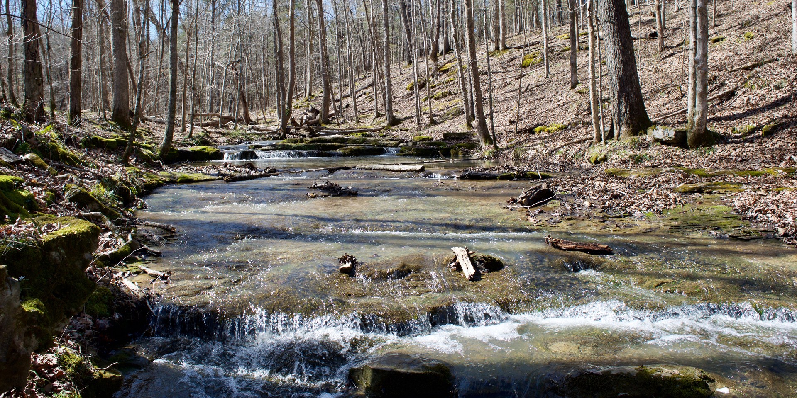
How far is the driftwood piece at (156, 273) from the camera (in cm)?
509.4
